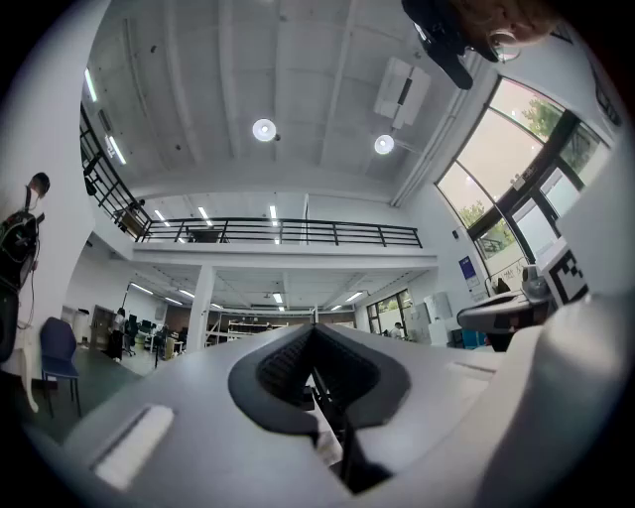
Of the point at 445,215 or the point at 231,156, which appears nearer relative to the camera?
the point at 445,215

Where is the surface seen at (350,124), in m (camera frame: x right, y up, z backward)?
(1.091, 3.825, -3.609)

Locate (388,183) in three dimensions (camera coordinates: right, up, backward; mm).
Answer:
(2814, 2629, -5047)

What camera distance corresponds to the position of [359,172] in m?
4.961

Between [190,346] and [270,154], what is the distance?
558.2 cm

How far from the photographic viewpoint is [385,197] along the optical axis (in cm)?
461.8

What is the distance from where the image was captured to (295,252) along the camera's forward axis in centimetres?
286.3

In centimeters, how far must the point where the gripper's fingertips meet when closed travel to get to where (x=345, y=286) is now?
480.0

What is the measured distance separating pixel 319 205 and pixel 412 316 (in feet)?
13.728

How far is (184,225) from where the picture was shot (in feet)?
10.117

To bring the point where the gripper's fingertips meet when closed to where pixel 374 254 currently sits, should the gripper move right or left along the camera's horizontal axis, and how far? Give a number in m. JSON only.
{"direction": "right", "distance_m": 1.305}

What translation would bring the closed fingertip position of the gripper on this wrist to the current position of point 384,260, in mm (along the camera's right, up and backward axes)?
(1573, -134, -3074)

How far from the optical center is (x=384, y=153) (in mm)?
3281

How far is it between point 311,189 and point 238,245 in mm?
2695

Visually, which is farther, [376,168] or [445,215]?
[376,168]

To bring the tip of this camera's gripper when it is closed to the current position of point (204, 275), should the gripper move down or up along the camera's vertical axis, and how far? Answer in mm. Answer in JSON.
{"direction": "down", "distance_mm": 384}

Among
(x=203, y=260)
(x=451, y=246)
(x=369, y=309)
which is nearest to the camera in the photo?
(x=203, y=260)

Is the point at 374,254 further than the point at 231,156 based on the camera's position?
No

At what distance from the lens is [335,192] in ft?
14.469

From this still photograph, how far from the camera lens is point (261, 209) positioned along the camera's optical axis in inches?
243.01

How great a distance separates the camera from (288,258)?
2872mm

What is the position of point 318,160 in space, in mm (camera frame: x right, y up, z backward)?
(164, 3180, -4690)

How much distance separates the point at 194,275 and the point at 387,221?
585.9cm

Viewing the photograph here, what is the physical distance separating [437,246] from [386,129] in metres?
3.847

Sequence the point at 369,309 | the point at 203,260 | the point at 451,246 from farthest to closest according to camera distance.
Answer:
1. the point at 369,309
2. the point at 451,246
3. the point at 203,260

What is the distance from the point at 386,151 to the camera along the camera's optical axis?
3.236 meters

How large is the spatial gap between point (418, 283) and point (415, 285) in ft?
0.438
